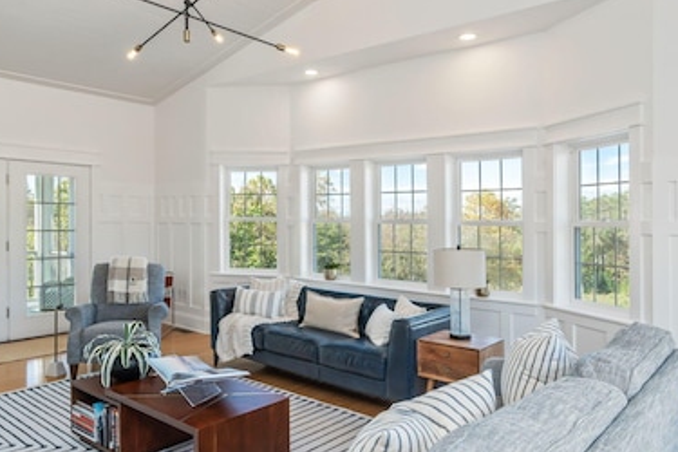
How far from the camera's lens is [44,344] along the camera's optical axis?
18.7ft

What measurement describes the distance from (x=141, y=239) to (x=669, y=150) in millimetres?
5829

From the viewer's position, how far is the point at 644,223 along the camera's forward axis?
3.57 m

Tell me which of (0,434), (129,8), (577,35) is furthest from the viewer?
(129,8)

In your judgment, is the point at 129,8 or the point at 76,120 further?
the point at 76,120

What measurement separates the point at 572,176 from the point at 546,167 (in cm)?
20

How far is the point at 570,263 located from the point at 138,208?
16.8 ft

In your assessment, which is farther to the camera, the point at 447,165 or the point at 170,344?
the point at 170,344

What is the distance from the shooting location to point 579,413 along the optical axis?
1.42m

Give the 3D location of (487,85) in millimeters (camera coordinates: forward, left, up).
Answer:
(4649, -1240, 1179)

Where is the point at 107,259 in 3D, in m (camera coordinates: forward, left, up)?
(6.61, 2.86, -0.42)

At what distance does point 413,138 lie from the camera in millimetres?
5062

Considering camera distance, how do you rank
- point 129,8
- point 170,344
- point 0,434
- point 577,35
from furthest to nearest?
point 170,344 > point 129,8 > point 577,35 > point 0,434

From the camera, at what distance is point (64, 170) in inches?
245

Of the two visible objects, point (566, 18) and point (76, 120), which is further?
point (76, 120)

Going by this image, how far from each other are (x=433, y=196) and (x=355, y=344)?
1641 mm

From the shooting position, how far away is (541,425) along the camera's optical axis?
131 cm

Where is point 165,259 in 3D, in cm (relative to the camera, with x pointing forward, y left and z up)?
(693, 225, -43)

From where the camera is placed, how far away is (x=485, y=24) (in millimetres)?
4242

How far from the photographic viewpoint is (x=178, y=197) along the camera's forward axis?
264 inches

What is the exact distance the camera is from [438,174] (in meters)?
4.95

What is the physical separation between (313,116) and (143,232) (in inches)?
111

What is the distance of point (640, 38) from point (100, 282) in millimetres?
4866
